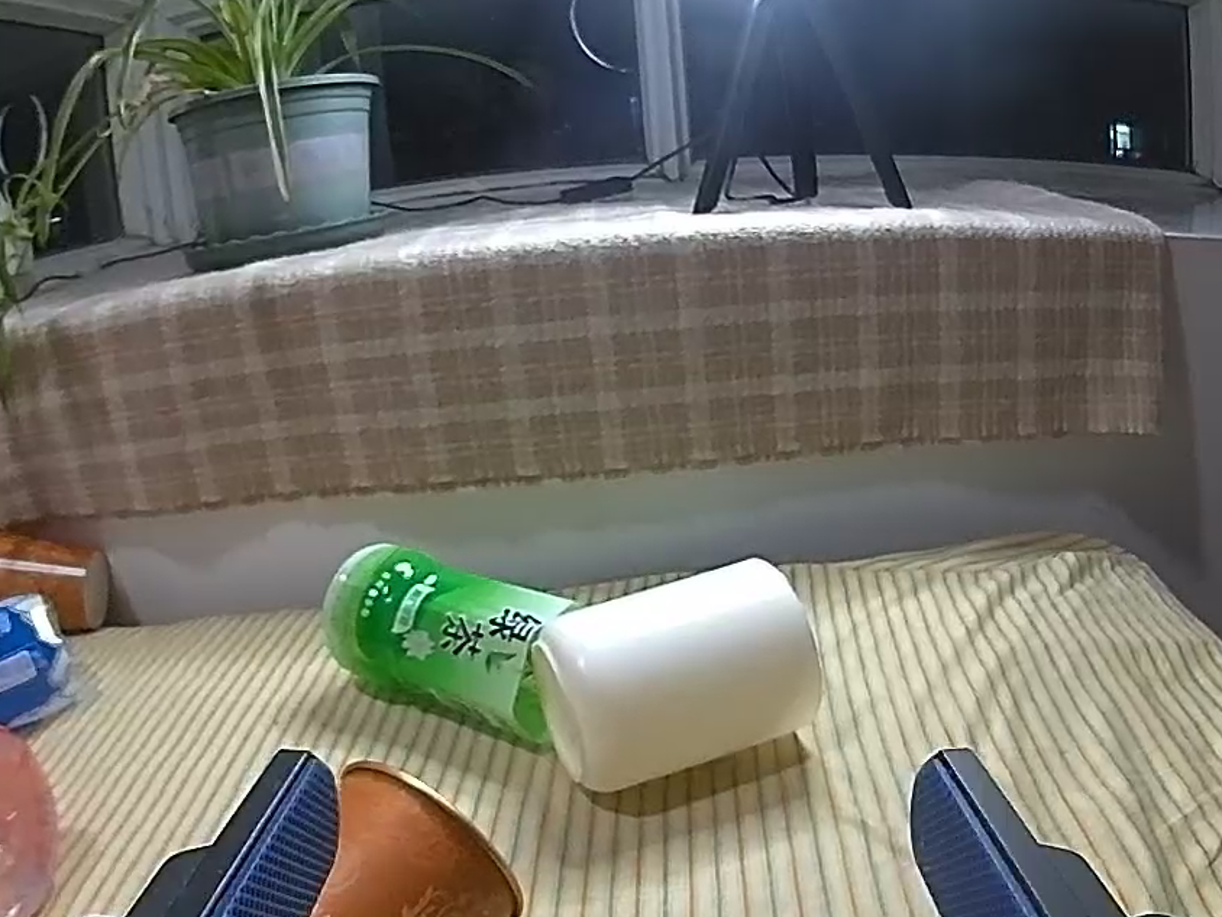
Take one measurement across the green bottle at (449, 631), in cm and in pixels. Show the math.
Real size: about 6.2 cm
Edge pixels: (425, 705), (469, 573)
Size in pixels = sqrt((469 - 425)^2 + (705 - 573)^2) = 139 px
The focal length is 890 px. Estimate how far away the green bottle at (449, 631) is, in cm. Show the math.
Distance = focal length * real size / size in pixels = 890 * 6.2 / 139 = 39.7 cm
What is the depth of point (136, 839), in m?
0.316
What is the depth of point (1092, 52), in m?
1.086
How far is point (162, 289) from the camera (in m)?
0.456
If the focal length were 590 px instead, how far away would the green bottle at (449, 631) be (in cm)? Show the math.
Distance = focal length * real size / size in pixels = 590 * 6.2 / 139 = 26.3 cm
